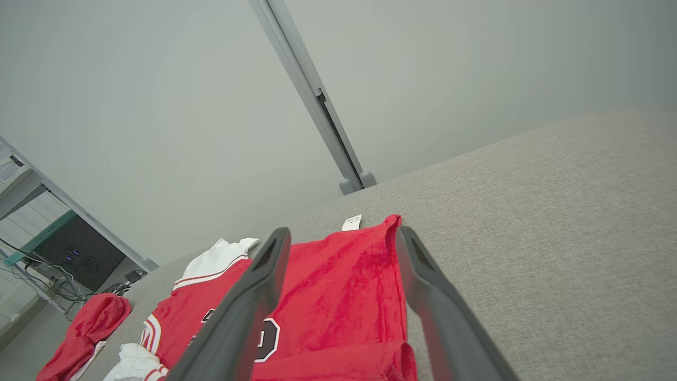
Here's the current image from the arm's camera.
The red cloth near column 90, row 317 lies at a distance from the spot at pixel column 164, row 309 of about 20.3 centimeters.
The distance from the camera to the spot at pixel column 612, row 169 is 25.8 centimeters.
As far as I can tell, the red cloth near column 90, row 317 is 46.9 centimeters from the camera.
The camera's distance to the spot at pixel column 164, row 309 comes out to 40.7 centimeters.
From the lens, the spot at pixel column 174, row 272 is about 55.2 centimeters away.
